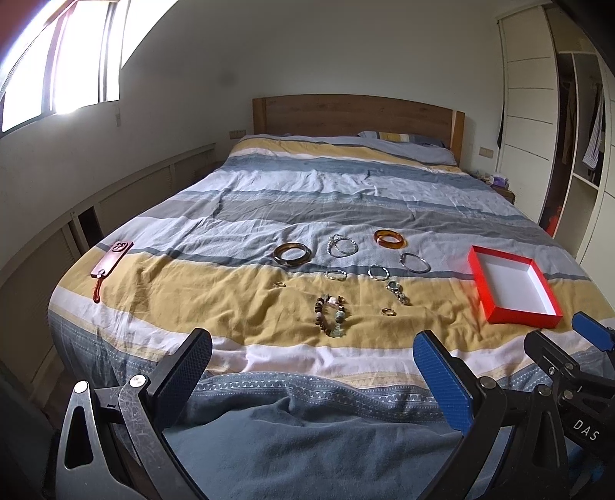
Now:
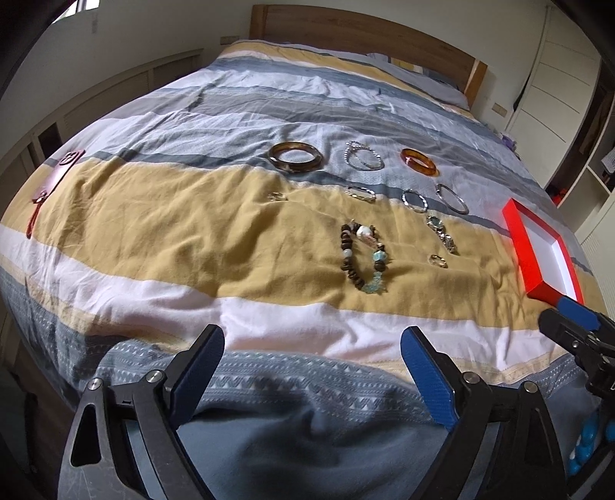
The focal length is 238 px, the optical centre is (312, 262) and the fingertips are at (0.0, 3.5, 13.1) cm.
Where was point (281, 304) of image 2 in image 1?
[280, 345]
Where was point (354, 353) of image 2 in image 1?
[322, 370]
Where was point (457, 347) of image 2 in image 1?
[393, 366]
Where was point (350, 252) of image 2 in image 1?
[320, 313]
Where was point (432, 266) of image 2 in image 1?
[381, 316]
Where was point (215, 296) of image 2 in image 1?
[243, 344]
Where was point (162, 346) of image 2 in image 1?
[210, 370]
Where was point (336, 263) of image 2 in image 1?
[313, 321]
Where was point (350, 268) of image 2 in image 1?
[321, 323]
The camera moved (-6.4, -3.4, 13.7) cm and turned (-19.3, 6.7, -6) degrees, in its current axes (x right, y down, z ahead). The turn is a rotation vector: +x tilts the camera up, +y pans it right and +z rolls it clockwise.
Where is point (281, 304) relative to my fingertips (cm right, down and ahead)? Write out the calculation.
Same point in image 1: (280, 345)
Lens distortion: too large to triangulate
Depth by eye ~ 18.8 cm
Right of the camera = (x - centre x) * depth / focal length = (281 - 312) * 18.8 / 238 = -2.4 cm
Down from the camera = (y - centre y) * depth / focal length = (304 - 262) * 18.8 / 238 = 3.3 cm
From the fingertips = (right, down, depth) - fingertips = (-2.4, 3.3, 18.8) - (0.0, 3.5, 13.1) = (-2.4, -0.2, 5.7) cm
Between the fingers? no
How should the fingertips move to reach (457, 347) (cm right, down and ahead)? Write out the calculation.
Same point in image 1: (393, 366)
Lens distortion: too large to triangulate
Depth by eye ~ 17.0 cm
Right of the camera ~ 12.7 cm
Down from the camera ~ 7.4 cm
From the fingertips = (right, down, depth) - fingertips = (12.7, 7.4, 17.0) - (0.0, 3.5, 13.1) = (12.7, 3.9, 3.9) cm
Between the fingers? no
